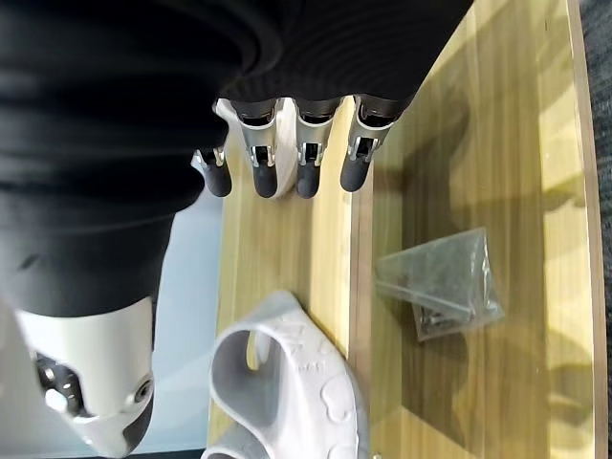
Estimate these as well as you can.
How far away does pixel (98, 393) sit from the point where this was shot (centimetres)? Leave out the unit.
7.7

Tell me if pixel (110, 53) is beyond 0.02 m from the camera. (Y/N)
Y

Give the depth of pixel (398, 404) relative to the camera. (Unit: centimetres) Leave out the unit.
43.6

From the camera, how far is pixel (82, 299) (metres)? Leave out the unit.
0.063

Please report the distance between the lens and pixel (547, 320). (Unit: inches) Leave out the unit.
10.1

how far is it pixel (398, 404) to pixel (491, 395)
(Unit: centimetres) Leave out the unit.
16.3

